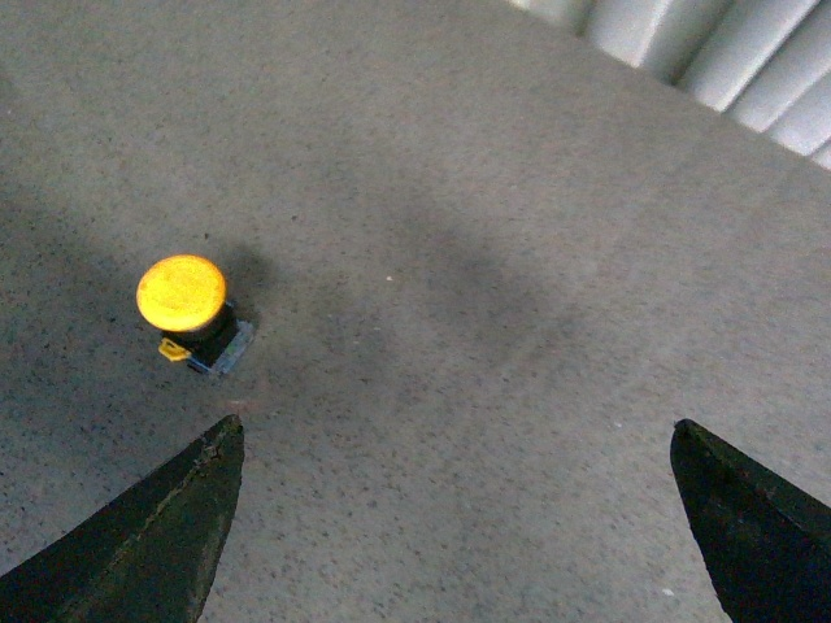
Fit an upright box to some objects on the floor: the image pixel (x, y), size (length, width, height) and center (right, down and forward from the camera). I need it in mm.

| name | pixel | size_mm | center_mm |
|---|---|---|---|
| yellow and black bottle | [185, 296] | [35, 33, 70] | [-101, 7, 244] |

